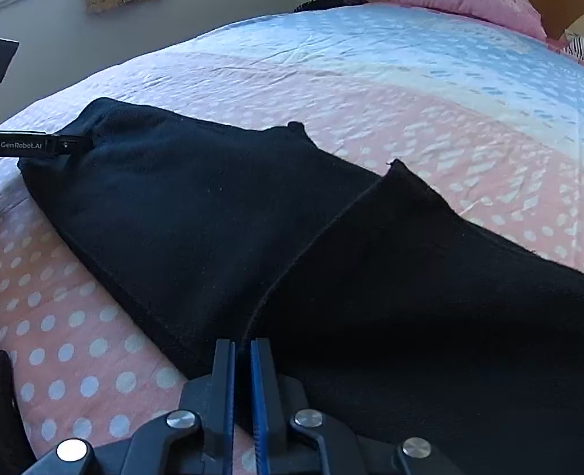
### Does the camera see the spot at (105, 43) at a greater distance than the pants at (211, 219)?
Yep

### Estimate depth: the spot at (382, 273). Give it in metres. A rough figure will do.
Depth: 0.14 metres.

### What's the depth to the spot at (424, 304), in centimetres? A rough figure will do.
Maybe 13 centimetres.

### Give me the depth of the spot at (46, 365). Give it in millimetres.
Its depth is about 132 millimetres.

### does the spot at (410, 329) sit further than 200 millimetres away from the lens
Nope

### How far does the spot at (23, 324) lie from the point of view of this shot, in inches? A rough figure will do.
Approximately 6 inches.

